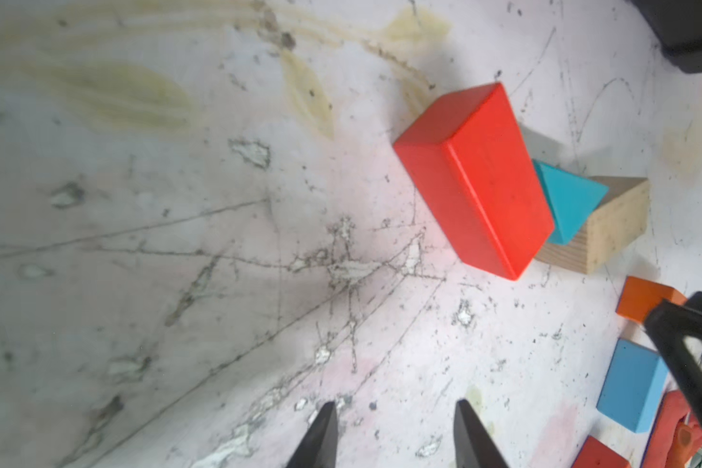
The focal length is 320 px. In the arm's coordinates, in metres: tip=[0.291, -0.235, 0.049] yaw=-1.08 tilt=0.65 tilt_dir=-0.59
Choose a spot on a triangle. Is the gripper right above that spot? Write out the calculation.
Triangle: pixel (573, 194)
Spot straight below the gripper: (349, 368)
Gap right in the picture ≈ 0.085 m
Gap up in the picture ≈ 0.060 m
Picture right, in the arm's axes = (cos(yaw), sin(yaw)) = (cos(-1.08), sin(-1.08)) = (0.471, -0.882)
Picture up, in the arm's axes = (-sin(yaw), cos(yaw)) = (0.882, 0.471)
Move = gap right × picture right + gap up × picture up = 0.085 × (0.471, -0.882) + 0.060 × (0.882, 0.471) = (0.093, -0.047) m
Target = tip + move = (0.291, -0.235) + (0.093, -0.047) = (0.384, -0.282) m
Distance to move = √(0.093² + (-0.047)²) = 0.104 m
Lined up (within 0.02 m)? 0.104 ≥ 0.02, so no
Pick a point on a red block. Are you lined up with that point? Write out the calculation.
Red block: pixel (462, 152)
Spot straight below the gripper: (349, 368)
Gap right in the picture ≈ 0.023 m
Gap up in the picture ≈ 0.073 m
Picture right, in the arm's axes = (cos(yaw), sin(yaw)) = (cos(-1.08), sin(-1.08)) = (0.471, -0.882)
Picture up, in the arm's axes = (-sin(yaw), cos(yaw)) = (0.882, 0.471)
Move = gap right × picture right + gap up × picture up = 0.023 × (0.471, -0.882) + 0.073 × (0.882, 0.471) = (0.075, 0.014) m
Target = tip + move = (0.291, -0.235) + (0.075, 0.014) = (0.366, -0.221) m
Distance to move = √(0.075² + 0.014²) = 0.076 m
Lined up (within 0.02 m)? 0.076 ≥ 0.02, so no
